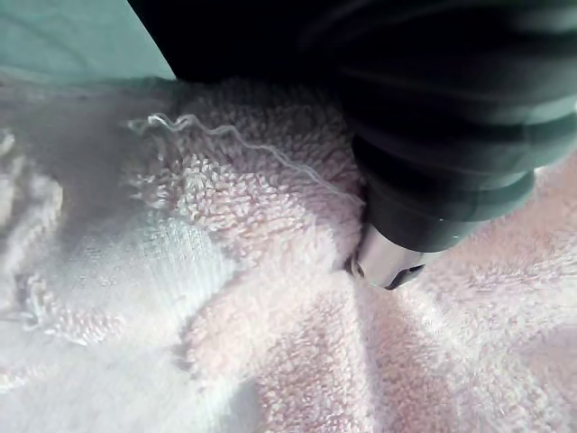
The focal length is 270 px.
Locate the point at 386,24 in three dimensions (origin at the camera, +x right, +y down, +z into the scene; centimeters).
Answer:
(1.9, -4.1, 5.6)

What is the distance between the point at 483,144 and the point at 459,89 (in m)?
0.014

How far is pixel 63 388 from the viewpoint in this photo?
0.433 ft

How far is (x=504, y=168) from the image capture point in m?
0.066

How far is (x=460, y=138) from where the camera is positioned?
6.5 cm

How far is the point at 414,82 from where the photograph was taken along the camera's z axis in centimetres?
6.2

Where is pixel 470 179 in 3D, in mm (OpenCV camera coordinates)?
(48, -13, 75)

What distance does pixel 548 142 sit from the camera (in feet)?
0.199

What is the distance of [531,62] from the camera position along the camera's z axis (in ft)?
0.171

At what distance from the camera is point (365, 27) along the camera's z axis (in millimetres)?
59

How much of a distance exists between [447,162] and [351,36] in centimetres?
3.9

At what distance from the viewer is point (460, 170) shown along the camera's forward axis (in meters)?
0.071

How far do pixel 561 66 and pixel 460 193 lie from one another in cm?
3.6

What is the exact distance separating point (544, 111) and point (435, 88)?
22 millimetres
